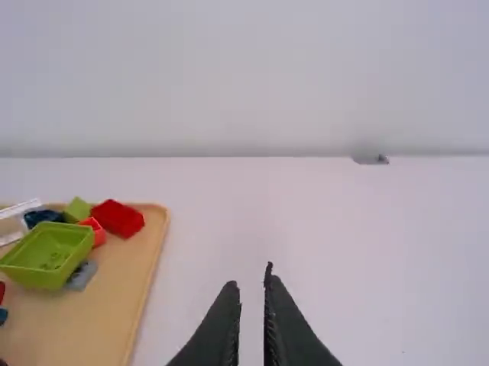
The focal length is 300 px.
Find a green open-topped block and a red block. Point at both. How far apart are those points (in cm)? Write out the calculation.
Green open-topped block: at (46, 255), depth ≈ 30.7 cm
Red block: at (119, 219), depth ≈ 37.4 cm
Offset in the image plane ≈ 5.6 cm
Depth offset = 37.4 − 30.7 = 6.7 cm
Straight-line distance = √(offset in the image plane² + depth offset²) = √(5.6² + 6.7²) = 8.7 cm
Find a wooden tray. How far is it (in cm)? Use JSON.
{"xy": [63, 328], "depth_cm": 27.3}
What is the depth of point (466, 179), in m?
0.514
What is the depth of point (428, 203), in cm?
45.0
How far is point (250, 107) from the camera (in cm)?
54.9
